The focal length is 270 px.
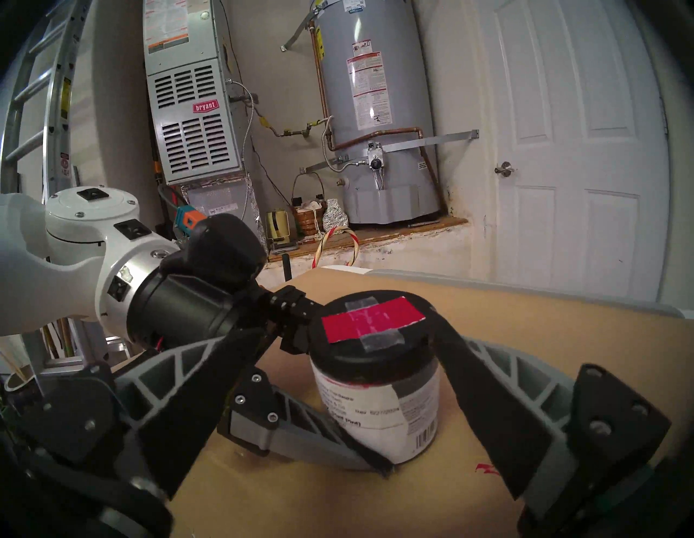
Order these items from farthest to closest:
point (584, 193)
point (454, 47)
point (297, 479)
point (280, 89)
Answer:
point (280, 89), point (454, 47), point (584, 193), point (297, 479)

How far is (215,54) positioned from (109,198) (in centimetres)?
127.5

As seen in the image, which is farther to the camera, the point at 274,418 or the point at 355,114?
the point at 355,114

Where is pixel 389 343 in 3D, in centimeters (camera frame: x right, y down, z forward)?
(2.2, 3.8, 12.1)

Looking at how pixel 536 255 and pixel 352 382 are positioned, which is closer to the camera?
pixel 352 382

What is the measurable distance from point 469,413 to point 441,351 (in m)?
0.03

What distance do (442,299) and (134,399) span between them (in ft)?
1.00

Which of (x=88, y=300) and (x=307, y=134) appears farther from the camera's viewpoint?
(x=307, y=134)

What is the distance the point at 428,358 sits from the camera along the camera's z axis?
120 millimetres

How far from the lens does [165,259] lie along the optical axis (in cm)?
15.2

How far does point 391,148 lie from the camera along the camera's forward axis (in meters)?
1.35

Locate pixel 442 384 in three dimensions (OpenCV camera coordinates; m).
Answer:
(0.076, 0.093, 0.192)

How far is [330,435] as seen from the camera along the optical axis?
12.9cm

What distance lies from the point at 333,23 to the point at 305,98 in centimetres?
54.8

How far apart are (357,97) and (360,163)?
35.4cm

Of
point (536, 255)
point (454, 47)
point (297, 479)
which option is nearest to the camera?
point (297, 479)

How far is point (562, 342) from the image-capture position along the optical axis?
203 mm

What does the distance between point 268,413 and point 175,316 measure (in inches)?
3.00

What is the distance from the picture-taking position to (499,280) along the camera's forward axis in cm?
137.8

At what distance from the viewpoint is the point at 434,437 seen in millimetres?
150

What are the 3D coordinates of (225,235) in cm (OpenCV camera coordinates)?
(-6.3, -1.5, 13.9)

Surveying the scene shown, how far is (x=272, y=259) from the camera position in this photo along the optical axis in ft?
4.26

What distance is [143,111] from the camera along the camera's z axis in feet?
4.35
